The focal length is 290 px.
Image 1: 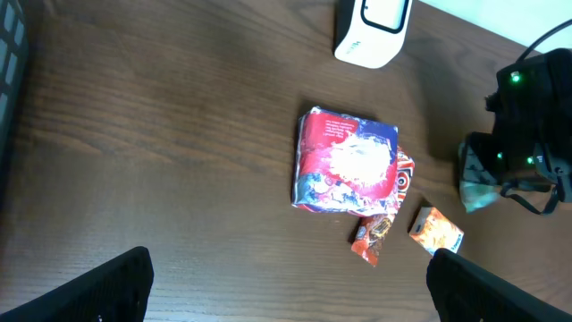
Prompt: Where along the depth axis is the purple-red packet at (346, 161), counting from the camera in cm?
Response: 34.5

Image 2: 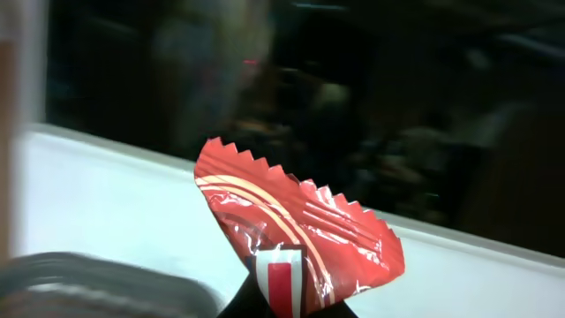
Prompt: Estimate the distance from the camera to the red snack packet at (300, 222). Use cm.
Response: 7.5

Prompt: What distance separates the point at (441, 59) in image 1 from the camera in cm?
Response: 52.3

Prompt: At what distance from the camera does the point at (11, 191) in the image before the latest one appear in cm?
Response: 27.4

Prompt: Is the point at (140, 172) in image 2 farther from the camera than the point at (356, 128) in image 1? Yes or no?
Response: Yes

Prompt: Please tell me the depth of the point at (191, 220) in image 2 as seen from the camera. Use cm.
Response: 59.7

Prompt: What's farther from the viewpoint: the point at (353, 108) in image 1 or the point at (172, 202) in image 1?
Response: point at (353, 108) in image 1

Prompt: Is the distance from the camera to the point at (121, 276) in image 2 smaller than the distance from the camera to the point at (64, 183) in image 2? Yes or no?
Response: Yes

